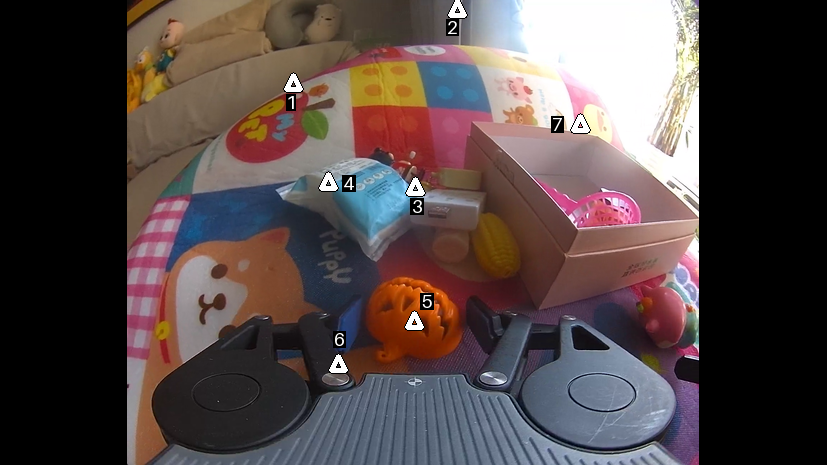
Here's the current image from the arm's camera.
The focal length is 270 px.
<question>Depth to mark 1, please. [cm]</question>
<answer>76.4</answer>
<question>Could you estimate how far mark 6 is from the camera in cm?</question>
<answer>6.8</answer>
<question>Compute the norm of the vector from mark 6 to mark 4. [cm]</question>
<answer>16.1</answer>
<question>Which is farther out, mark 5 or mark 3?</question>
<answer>mark 3</answer>
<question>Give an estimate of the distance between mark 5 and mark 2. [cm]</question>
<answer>75.8</answer>
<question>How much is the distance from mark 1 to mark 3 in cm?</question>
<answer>82.6</answer>
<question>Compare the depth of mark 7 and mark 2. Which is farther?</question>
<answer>mark 2</answer>
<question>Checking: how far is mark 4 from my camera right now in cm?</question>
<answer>20.1</answer>
